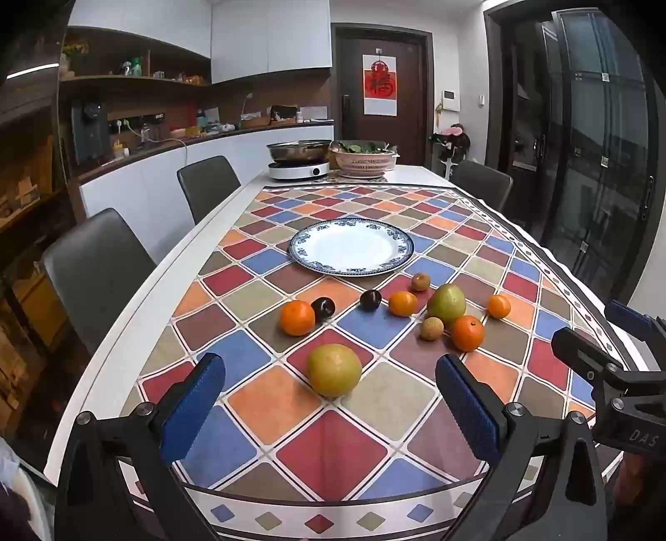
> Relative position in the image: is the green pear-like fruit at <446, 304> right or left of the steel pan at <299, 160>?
right
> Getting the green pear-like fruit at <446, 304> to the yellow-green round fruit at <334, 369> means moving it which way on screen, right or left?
left
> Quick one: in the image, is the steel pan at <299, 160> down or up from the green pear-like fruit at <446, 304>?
up
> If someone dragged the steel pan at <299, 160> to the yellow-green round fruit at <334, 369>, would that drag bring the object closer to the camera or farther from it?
closer
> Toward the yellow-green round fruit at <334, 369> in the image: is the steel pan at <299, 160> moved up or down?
down
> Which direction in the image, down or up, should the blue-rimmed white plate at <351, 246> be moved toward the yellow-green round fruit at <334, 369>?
down
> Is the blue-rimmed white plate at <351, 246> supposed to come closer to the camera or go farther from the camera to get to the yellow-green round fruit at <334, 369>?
closer
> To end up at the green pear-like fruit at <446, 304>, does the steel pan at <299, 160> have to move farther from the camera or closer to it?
closer
